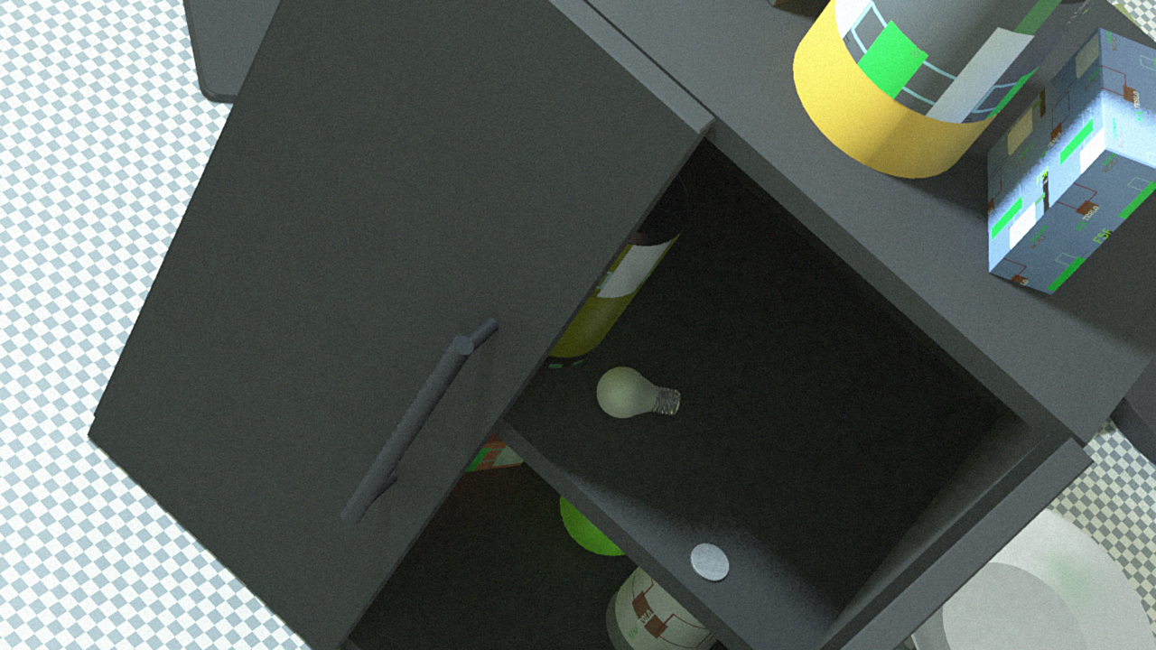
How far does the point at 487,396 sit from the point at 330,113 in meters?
0.16

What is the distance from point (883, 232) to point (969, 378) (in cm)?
35.0

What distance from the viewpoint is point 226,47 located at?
159.5 centimetres

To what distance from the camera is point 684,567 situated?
1.18 m

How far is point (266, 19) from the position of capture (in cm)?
162.4

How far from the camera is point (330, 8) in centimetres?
107.2

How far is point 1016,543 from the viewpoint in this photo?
1.63 meters

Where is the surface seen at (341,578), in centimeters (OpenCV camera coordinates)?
(-13.4, 14.3, 131.5)

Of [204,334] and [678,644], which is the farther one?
[678,644]

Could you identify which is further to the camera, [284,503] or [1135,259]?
[284,503]

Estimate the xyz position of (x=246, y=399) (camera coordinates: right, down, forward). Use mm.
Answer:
(-182, 41, 1276)

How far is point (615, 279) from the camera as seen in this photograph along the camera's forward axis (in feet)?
3.75

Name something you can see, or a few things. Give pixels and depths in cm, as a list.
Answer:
- coin [709,562]: 118.1 cm

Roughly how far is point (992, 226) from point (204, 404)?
49.3 centimetres

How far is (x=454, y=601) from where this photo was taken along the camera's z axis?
55.71 inches

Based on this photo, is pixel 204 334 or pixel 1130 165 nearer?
pixel 1130 165

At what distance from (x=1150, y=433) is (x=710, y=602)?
64.1 centimetres

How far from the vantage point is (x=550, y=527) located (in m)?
1.47
